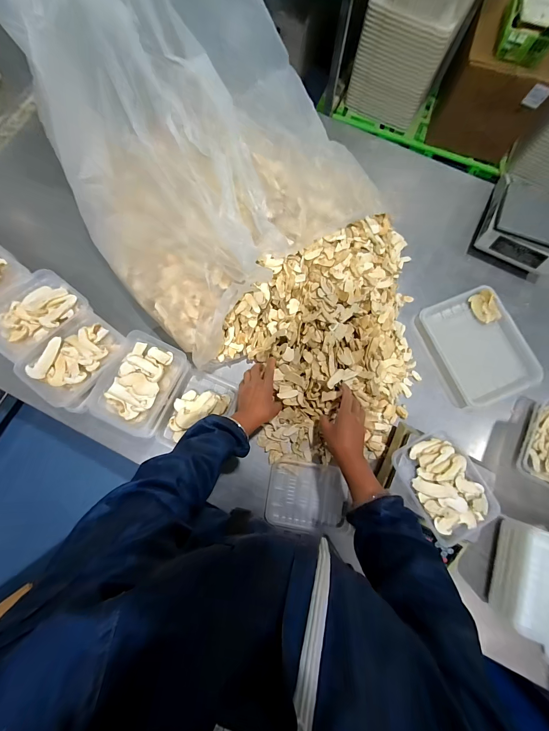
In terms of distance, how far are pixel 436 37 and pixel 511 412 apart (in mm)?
1795

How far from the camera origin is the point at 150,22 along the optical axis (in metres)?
0.55

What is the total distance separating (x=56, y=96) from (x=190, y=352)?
530 millimetres

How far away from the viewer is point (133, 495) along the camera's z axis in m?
0.36

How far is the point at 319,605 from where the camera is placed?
9.35 inches

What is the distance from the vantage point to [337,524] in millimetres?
606

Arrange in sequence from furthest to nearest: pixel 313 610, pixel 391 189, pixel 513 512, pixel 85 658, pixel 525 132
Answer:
1. pixel 525 132
2. pixel 391 189
3. pixel 513 512
4. pixel 313 610
5. pixel 85 658

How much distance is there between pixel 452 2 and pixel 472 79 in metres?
0.31

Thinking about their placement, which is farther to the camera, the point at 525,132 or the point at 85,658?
the point at 525,132

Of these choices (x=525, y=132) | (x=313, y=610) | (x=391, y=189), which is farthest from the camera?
(x=525, y=132)

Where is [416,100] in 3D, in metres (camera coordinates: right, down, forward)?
(0.767, -1.439, 1.550)

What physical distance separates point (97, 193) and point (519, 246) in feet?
3.21

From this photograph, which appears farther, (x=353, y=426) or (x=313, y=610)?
(x=353, y=426)

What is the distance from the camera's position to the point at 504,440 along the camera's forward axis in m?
0.66

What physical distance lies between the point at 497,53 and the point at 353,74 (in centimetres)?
68.3

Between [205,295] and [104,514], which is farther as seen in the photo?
[205,295]

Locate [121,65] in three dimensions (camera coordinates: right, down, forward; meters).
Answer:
(-0.265, -0.521, 0.496)

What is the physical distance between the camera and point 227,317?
1.980ft

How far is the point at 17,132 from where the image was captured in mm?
843

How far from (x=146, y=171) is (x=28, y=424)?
1.39 meters

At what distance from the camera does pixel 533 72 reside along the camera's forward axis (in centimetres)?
132.4

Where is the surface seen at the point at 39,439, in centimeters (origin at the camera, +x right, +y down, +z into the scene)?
(-116.4, 36.8, 141.3)

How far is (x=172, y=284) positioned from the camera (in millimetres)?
589
